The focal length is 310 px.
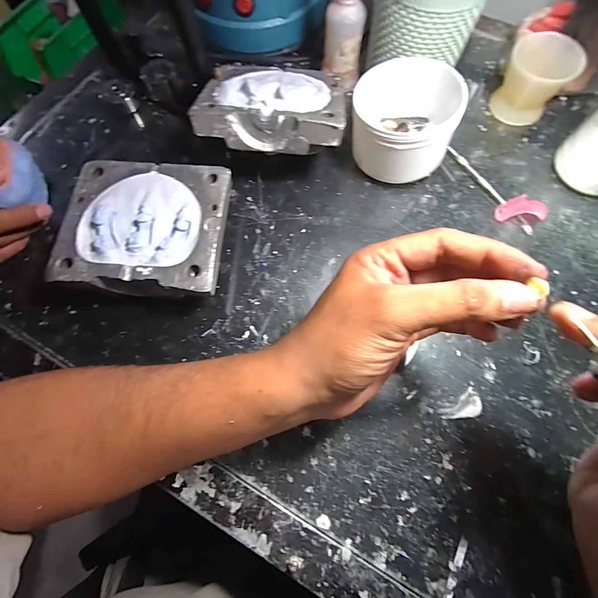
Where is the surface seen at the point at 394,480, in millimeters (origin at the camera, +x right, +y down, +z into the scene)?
(69, 132, 229)

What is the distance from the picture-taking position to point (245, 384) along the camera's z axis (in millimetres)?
166

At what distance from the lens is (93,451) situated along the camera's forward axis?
0.172 metres

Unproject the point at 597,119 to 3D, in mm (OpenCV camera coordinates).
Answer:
(256, -154, 271)

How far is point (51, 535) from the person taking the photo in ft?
2.708

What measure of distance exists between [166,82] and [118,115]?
6.4cm

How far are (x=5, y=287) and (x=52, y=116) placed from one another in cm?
20.1

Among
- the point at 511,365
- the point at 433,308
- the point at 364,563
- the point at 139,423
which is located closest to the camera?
the point at 433,308

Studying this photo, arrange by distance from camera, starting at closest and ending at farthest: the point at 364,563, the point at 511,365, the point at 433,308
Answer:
1. the point at 433,308
2. the point at 364,563
3. the point at 511,365

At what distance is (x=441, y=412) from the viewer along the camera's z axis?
0.802ft

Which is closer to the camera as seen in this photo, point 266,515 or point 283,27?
point 266,515

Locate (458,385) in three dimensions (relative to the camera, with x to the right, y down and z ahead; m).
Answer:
(0.127, 0.069, 0.251)

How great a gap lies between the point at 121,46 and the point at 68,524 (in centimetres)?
110.3

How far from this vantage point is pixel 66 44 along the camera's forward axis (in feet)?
1.361

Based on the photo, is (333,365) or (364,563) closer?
(333,365)

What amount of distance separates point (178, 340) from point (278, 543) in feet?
0.547

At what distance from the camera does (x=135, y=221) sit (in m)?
0.257

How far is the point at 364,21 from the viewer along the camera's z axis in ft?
0.999

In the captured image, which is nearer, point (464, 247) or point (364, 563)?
point (464, 247)

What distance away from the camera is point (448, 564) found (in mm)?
212

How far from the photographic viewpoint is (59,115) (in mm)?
346

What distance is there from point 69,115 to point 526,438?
536 mm

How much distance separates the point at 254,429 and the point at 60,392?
0.115m
